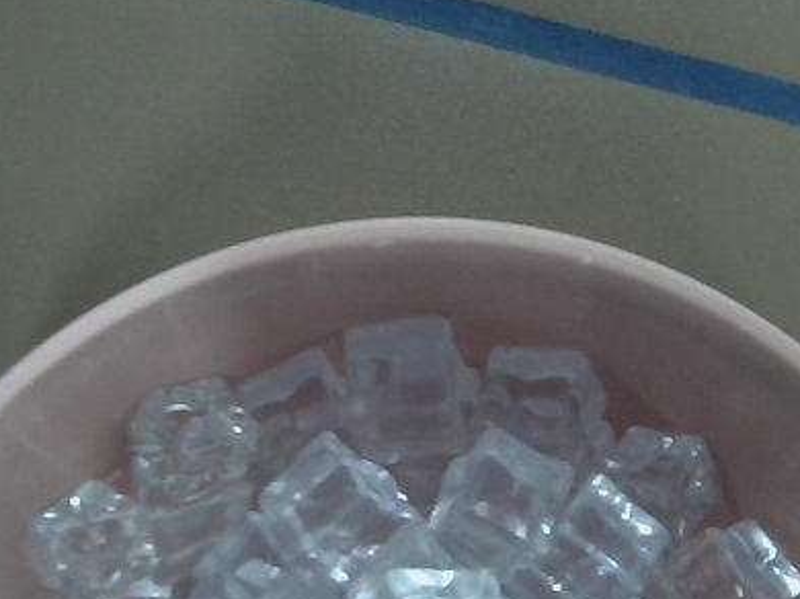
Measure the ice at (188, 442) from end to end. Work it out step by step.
True size ≈ 2.6 cm
Edges: (133, 454), (255, 428)
Size in pixels = sqrt((255 - 133)^2 + (454 - 428)^2) = 125 px
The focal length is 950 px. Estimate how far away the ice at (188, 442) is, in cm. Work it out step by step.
Depth = focal length * true size / size in pixels = 950 * 2.6 / 125 = 19.8 cm
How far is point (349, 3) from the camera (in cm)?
24.0
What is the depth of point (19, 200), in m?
0.241
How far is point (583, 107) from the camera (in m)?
0.244
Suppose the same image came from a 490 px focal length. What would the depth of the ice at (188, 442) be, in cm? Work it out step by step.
Depth = focal length * true size / size in pixels = 490 * 2.6 / 125 = 10.2 cm
